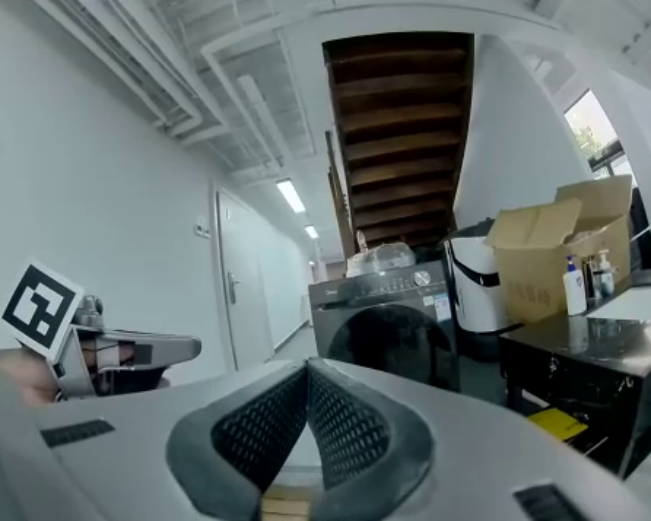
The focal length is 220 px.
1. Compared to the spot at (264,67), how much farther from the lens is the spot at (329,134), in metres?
Approx. 0.69 m.
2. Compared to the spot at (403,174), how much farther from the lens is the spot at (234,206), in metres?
Approx. 0.38 m.
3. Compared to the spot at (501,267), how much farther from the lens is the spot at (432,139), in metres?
Approx. 0.75 m.
